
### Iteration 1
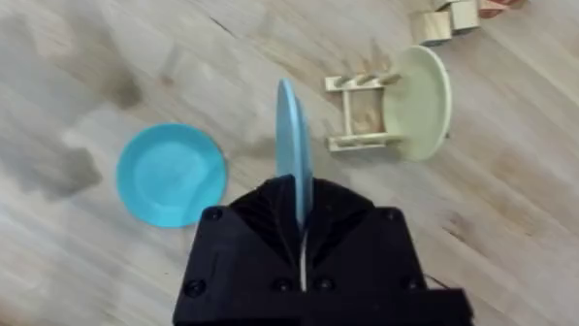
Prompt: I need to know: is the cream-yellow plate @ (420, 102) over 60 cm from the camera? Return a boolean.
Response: false


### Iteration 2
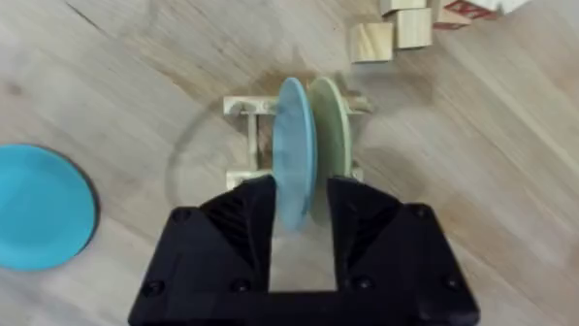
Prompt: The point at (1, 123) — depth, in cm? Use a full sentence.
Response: The picture puts the point at (1, 123) at a depth of 30.6 cm.

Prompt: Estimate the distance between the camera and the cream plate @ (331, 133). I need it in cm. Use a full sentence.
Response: The camera is separated from the cream plate @ (331, 133) by 23.9 cm.

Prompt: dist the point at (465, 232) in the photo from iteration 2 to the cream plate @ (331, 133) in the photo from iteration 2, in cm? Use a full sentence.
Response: From the point at (465, 232) in the photo from iteration 2 to the cream plate @ (331, 133) in the photo from iteration 2 it is 22.5 cm.


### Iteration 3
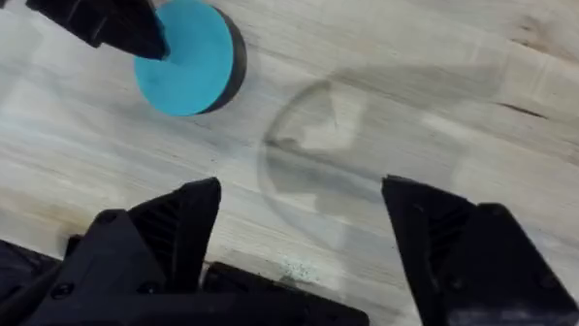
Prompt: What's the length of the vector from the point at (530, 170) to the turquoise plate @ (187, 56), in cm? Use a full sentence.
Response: A string stretched from the point at (530, 170) to the turquoise plate @ (187, 56) would measure 37.2 cm.

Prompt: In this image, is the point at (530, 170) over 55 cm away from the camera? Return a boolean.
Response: false

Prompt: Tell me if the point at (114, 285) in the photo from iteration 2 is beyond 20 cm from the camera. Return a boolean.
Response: true

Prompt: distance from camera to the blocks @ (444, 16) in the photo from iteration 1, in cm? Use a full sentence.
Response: The blocks @ (444, 16) in the photo from iteration 1 sits 38.7 cm from the camera.

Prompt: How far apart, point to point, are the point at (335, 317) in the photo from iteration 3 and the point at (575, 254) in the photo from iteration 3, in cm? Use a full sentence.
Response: The estimated distance from the point at (575, 254) in the photo from iteration 3 to the point at (335, 317) in the photo from iteration 3 is 27.6 cm.

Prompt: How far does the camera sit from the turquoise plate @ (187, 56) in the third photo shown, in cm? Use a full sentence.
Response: The distance between the lens and the turquoise plate @ (187, 56) in the third photo shown is 35.1 cm.

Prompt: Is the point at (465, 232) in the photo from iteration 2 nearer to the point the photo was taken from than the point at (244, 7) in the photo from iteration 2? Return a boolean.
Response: false

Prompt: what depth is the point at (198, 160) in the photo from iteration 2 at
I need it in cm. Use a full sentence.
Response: Along the camera's viewing axis, the point at (198, 160) in the photo from iteration 2 is 32.8 cm out.

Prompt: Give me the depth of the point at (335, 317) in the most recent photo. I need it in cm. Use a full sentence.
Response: The point at (335, 317) in the most recent photo has a depth from the camera of 41.9 cm.

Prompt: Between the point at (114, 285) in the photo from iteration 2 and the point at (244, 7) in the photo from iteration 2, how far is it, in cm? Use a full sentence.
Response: From the point at (244, 7) in the photo from iteration 2 to the point at (114, 285) in the photo from iteration 2 it is 28.5 cm.

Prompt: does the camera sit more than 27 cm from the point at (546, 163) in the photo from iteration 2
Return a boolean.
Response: true

